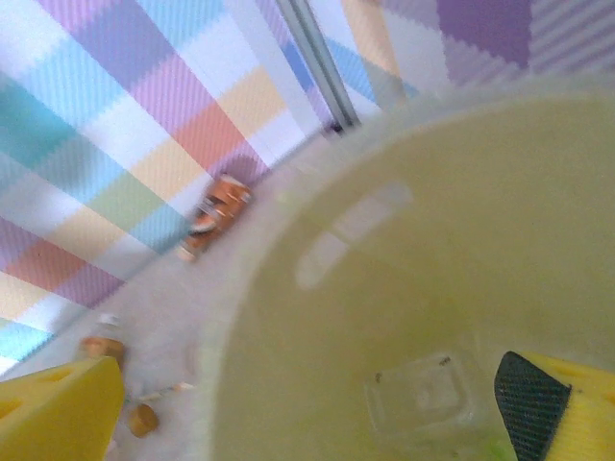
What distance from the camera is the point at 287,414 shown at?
0.719 feet

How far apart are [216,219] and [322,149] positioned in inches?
8.68

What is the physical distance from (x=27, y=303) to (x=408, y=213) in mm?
709

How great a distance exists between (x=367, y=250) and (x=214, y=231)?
448mm

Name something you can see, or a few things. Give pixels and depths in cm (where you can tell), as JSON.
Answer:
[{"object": "clear bottle", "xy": [423, 398]}, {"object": "bin", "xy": [432, 192], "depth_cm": 20.8}, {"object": "brown bottle", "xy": [216, 214], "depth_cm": 62.8}]

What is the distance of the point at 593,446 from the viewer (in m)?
0.06

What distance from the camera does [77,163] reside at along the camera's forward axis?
0.54m

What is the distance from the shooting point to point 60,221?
1.925ft

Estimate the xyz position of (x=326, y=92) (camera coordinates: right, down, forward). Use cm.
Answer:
(3.9, -23.3, 63.2)

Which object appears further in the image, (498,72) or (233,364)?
(498,72)

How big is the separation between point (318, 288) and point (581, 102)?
0.518 ft

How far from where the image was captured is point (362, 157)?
193 millimetres

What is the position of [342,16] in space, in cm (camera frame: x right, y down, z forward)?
(4.8, -26.0, 45.3)

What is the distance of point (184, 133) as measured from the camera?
58.9 centimetres

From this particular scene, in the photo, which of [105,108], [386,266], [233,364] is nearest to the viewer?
[233,364]

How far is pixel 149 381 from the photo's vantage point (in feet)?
1.86

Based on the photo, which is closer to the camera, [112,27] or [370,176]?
[370,176]

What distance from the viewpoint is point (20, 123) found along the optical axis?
1.582 ft
